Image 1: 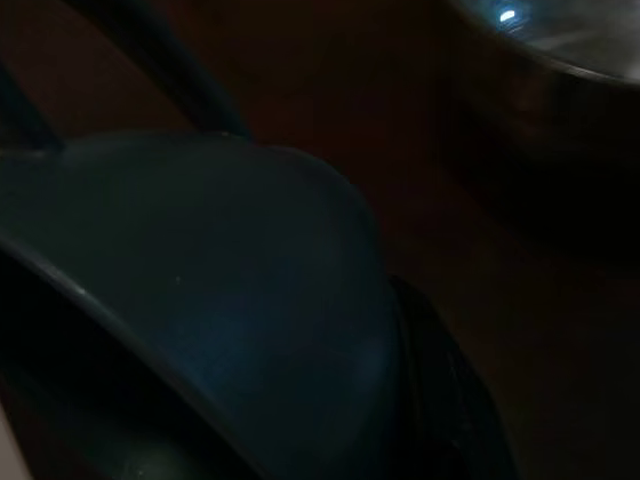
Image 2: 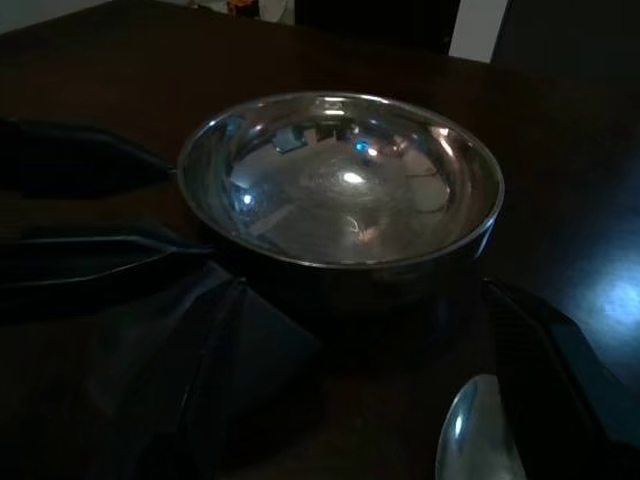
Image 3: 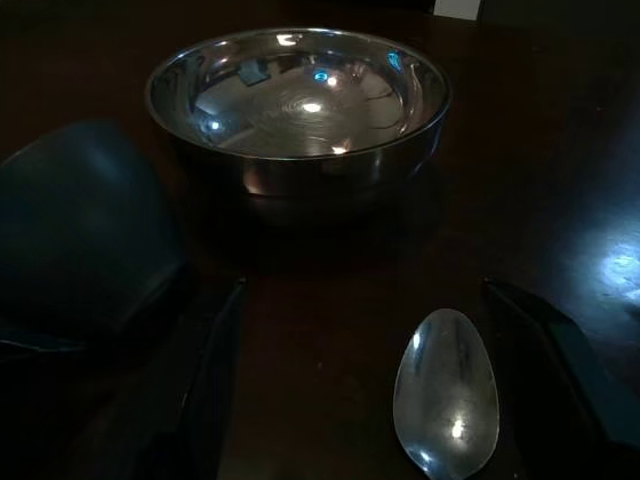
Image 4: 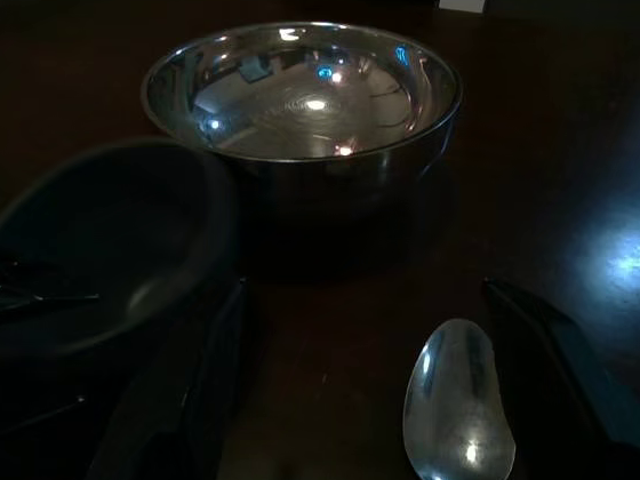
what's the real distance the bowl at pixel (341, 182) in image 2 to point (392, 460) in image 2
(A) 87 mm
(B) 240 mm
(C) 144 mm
(C)
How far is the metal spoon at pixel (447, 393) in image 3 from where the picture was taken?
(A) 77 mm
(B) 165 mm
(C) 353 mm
(B)
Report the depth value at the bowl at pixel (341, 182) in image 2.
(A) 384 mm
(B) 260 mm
(B)
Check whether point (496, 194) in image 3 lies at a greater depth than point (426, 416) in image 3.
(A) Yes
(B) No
(A)
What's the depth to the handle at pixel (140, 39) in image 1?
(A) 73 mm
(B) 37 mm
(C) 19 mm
(A)
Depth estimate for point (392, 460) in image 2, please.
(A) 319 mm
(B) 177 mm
(B)
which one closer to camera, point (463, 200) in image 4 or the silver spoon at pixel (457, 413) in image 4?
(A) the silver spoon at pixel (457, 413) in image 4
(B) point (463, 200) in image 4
(A)
